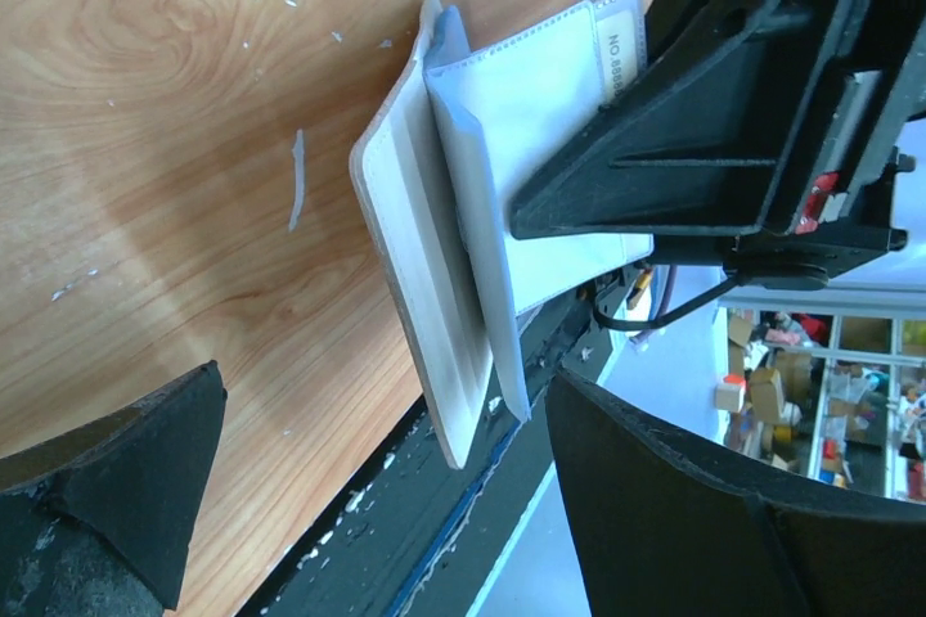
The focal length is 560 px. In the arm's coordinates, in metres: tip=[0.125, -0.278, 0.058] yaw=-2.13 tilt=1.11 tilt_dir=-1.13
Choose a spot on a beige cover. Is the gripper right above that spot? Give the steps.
Beige cover: pixel (434, 283)
Where the gripper would land: (269, 361)
Gap right in the picture: about 0.010 m
Gap up in the picture: about 0.026 m
Picture right, in the arm's axes = (cos(yaw), sin(yaw)) = (cos(-2.13), sin(-2.13)) = (-0.531, -0.848)
Picture up, in the arm's axes = (-sin(yaw), cos(yaw)) = (0.848, -0.531)
Move = gap right * picture right + gap up * picture up = 0.010 * (-0.531, -0.848) + 0.026 * (0.848, -0.531) = (0.017, -0.022) m
New position = tip + move = (0.125, -0.278) + (0.017, -0.022) = (0.142, -0.300) m
Distance to move = sqrt(0.017^2 + (-0.022)^2) = 0.028 m
Lined up (within 0.02 m)? 0.028 >= 0.02, so no
